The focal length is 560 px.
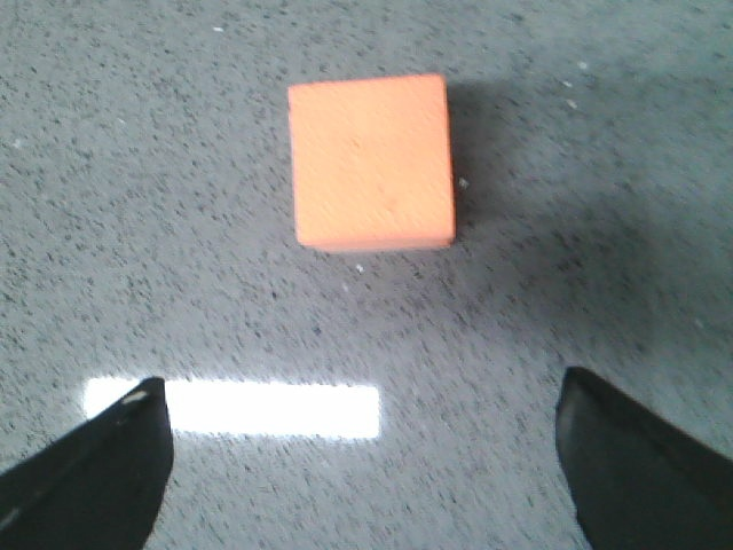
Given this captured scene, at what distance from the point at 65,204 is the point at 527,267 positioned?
9.19 inches

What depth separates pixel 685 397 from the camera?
253mm

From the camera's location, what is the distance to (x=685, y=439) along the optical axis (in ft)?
0.280

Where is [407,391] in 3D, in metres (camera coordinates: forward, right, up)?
(0.268, 0.021, -0.062)

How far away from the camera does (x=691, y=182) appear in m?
0.257

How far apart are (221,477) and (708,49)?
30.4cm

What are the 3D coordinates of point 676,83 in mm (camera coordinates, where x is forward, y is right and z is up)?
(260, 143, 82)

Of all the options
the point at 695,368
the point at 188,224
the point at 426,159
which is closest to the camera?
the point at 426,159

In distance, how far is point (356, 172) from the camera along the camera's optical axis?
21.3 centimetres

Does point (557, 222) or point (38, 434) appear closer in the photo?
point (557, 222)

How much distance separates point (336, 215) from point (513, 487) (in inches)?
5.98

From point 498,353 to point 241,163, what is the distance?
0.512 feet

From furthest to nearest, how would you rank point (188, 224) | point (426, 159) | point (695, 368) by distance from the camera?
1. point (188, 224)
2. point (695, 368)
3. point (426, 159)

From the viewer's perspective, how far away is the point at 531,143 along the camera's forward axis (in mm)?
266

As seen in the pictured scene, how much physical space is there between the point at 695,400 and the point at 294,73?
0.789ft

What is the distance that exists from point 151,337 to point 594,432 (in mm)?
236

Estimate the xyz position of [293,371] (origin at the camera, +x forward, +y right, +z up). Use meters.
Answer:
(0.275, -0.034, -0.054)

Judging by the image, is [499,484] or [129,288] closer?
[499,484]

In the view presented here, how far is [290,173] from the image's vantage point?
28.0 centimetres

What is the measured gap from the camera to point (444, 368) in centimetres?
26.6

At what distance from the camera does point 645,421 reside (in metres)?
0.090

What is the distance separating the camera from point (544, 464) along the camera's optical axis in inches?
10.20

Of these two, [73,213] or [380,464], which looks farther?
[73,213]
